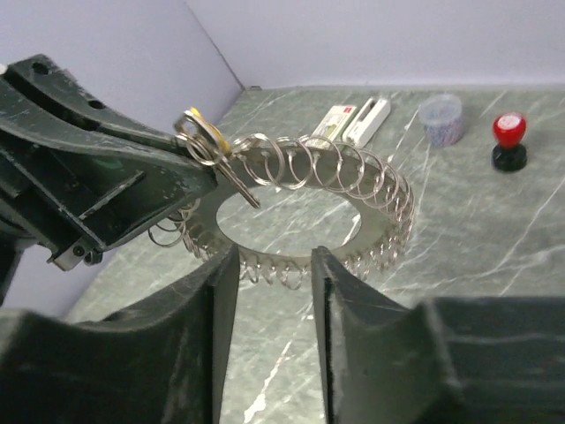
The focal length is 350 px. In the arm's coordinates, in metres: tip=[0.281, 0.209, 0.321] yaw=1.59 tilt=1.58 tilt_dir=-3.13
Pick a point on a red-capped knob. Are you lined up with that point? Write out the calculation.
Red-capped knob: pixel (508, 127)
Spot straight below the gripper: (418, 397)
Gap right in the image ≈ 0.182 m
Gap up in the image ≈ 0.262 m
Image right, in the arm's axes = (cos(yaw), sin(yaw)) = (cos(1.59), sin(1.59)) = (-0.019, 1.000)
Image up, in the arm's axes = (-sin(yaw), cos(yaw)) = (-1.000, -0.019)
Move = gap right × image right + gap up × image up = 0.182 × (-0.019, 1.000) + 0.262 × (-1.000, -0.019) = (-0.265, 0.177) m
New position = tip + move = (0.281, 0.209) + (-0.265, 0.177) = (0.016, 0.386) m
Length of the move = √((-0.265)² + 0.177²) = 0.319 m
Lined up (within 0.02 m)? 0.319 ≥ 0.02, so no
